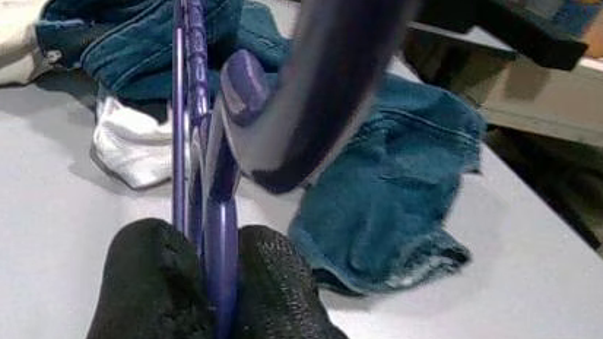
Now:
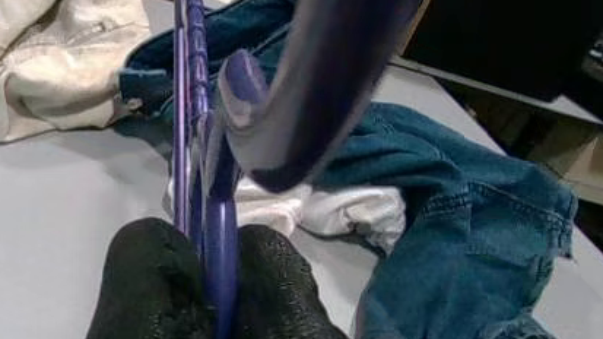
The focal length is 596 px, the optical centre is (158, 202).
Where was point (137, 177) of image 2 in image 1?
[64, 131]
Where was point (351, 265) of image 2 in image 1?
[278, 197]
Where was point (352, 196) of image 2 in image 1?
hidden
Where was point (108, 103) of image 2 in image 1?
[28, 57]
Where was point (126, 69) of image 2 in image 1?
[42, 21]
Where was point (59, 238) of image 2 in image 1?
out of view
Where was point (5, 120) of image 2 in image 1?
out of view
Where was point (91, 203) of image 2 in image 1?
[17, 159]
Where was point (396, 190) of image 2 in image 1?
hidden
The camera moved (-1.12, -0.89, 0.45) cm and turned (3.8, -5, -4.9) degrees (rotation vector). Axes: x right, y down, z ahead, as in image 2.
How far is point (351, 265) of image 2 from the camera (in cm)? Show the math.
Match in image 1: (278, 197)
Lens distortion: small
Without the rotation = (278, 197) rotated by (-3.8, 5, 4.9) degrees = (332, 250)
Disparity in x = 332 - 351 = -19 px
Pixels from centre = 332 - 158 = 174 px
Depth = (focal length × move right - pixels from centre × move ahead) / disparity = (596 × (-1.12) - 174 × 0.45) / (-19) = (-667.52 - 78.3) / (-19) = -745.82 / (-19) = 39.3 cm
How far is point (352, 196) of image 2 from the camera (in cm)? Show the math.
Match in image 1: hidden, so can't triangulate
Estimated depth ≈ 39.8 cm
